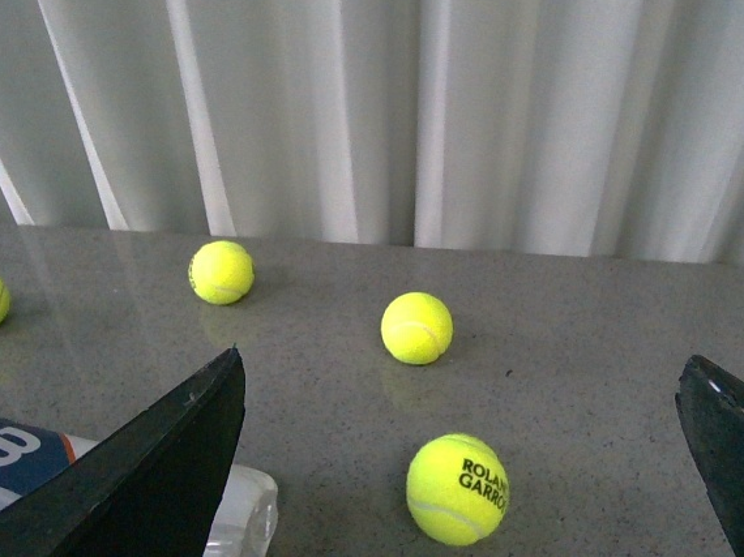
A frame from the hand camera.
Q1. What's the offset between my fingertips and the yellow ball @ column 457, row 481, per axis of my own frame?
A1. right by 21 mm / down by 218 mm / forward by 132 mm

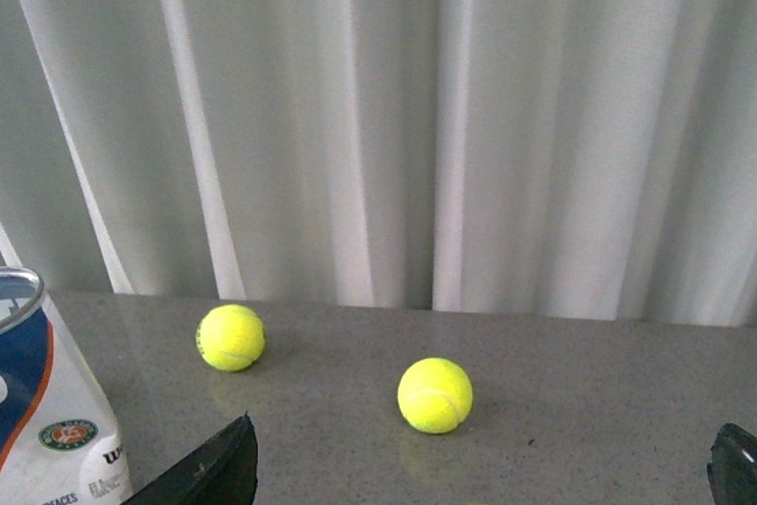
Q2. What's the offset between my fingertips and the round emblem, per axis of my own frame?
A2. left by 203 mm / down by 132 mm / forward by 141 mm

